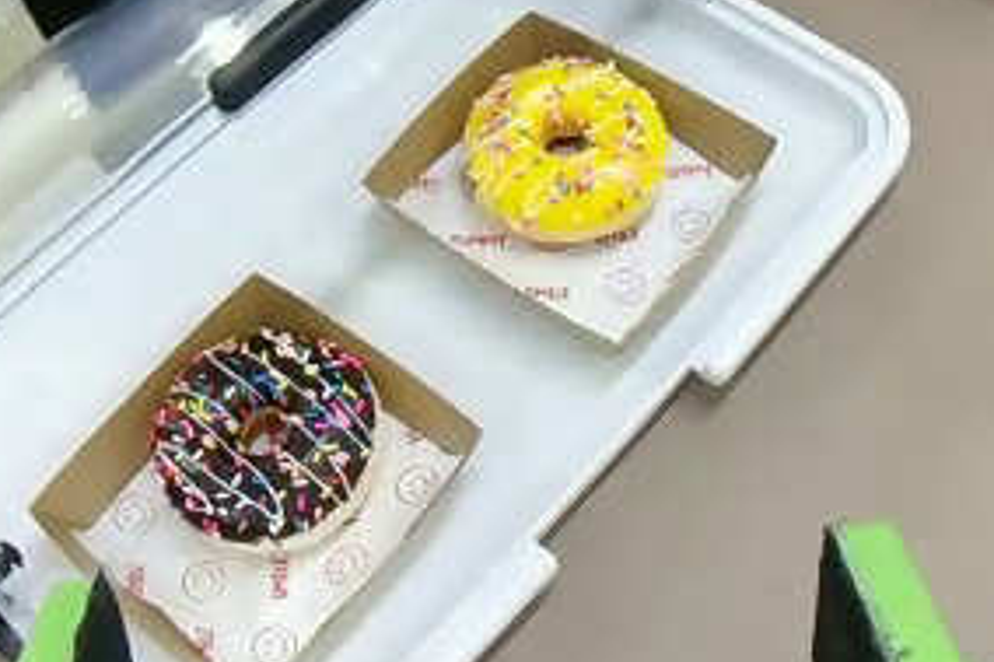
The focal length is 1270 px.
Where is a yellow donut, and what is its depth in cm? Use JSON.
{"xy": [561, 141], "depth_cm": 59.3}
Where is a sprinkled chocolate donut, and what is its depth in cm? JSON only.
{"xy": [267, 418], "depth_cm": 50.1}
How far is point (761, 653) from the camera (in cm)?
46.4
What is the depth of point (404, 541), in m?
0.50
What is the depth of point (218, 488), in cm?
48.5
